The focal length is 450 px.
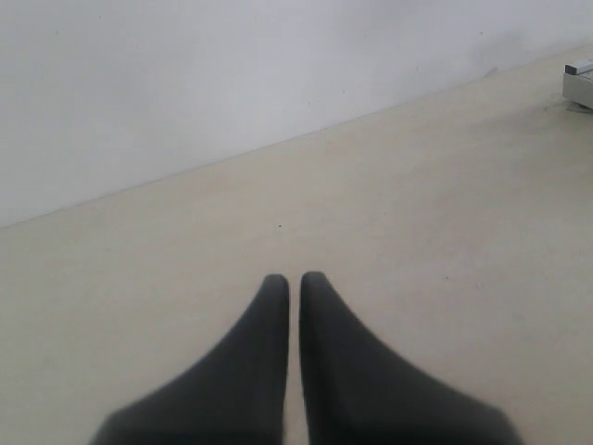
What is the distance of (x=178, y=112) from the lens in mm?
637

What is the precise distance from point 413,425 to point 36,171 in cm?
70.3

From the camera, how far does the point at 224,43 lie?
0.600 meters

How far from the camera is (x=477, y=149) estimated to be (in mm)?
521

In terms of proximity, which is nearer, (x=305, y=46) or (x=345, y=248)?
(x=345, y=248)

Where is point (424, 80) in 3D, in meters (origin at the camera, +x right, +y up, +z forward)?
(0.191, 0.179, 0.675)

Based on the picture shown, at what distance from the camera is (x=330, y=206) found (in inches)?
19.56

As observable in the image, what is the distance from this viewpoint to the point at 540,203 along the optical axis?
16.38 inches

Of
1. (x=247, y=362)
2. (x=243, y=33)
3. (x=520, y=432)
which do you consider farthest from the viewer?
(x=243, y=33)

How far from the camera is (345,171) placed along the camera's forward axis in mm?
554

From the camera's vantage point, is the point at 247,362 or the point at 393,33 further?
the point at 393,33

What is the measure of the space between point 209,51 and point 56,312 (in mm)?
363

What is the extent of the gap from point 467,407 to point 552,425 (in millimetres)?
251

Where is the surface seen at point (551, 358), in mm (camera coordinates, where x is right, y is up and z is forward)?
(161, -98, 290)

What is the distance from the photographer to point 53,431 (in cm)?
33.6

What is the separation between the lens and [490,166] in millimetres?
486

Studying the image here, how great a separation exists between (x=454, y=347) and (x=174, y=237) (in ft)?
1.076

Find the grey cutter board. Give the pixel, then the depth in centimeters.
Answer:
(579, 83), 52.6 centimeters
